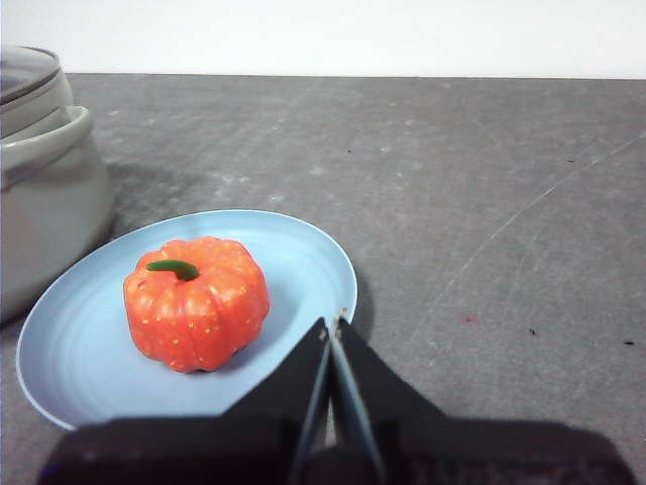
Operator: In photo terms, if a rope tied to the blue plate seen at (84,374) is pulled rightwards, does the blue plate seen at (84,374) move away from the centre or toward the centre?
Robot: toward the centre
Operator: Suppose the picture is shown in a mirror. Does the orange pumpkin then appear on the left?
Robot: no
